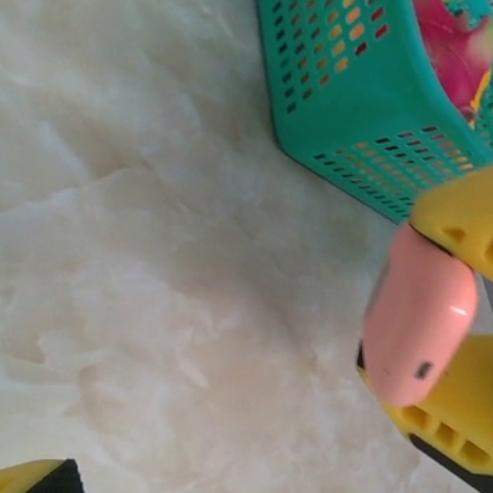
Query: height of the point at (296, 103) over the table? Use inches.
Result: 1.0 inches
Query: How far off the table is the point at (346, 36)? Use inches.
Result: 2.6 inches
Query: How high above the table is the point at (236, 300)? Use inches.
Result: 0.0 inches
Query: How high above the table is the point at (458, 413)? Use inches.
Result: 3.5 inches
